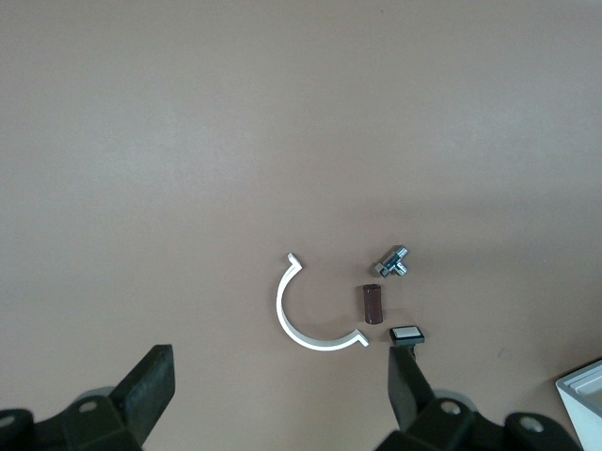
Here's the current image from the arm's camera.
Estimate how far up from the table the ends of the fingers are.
approximately 43.5 cm
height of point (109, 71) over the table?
approximately 0.0 cm
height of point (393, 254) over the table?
approximately 1.8 cm
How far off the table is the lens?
approximately 58.9 cm
